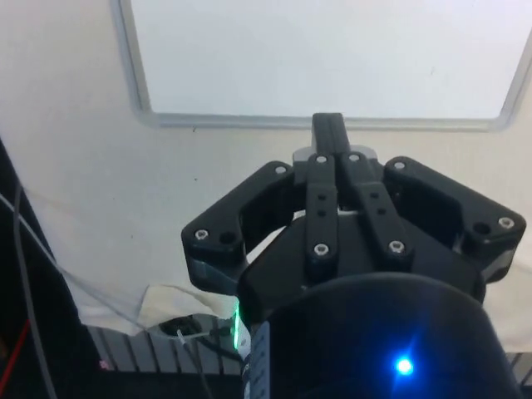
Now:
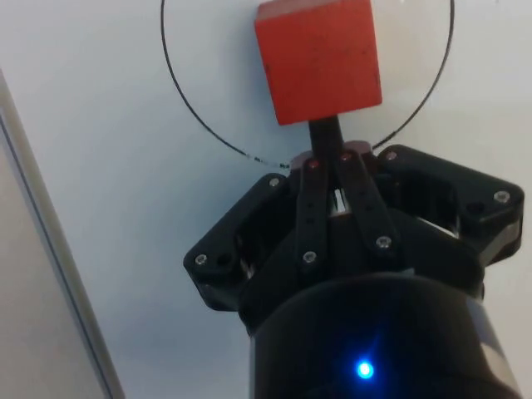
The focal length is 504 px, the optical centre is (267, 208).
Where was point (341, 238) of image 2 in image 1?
moved
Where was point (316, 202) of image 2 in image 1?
moved
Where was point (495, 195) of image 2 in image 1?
moved
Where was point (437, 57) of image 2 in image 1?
out of view
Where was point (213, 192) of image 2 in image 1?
out of view
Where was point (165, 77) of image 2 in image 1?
out of view
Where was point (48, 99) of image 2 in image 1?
out of view
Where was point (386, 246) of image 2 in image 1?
moved
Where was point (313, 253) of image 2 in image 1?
moved
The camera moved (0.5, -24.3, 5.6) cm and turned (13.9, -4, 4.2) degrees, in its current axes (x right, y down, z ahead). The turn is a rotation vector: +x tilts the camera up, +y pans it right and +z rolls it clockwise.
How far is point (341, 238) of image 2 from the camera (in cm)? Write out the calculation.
Match in image 1: it moved, so can't triangulate
Depth by eye ≈ 15.3 cm
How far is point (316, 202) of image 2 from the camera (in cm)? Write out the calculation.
Match in image 1: it moved, so can't triangulate
Depth by eye ≈ 17.0 cm
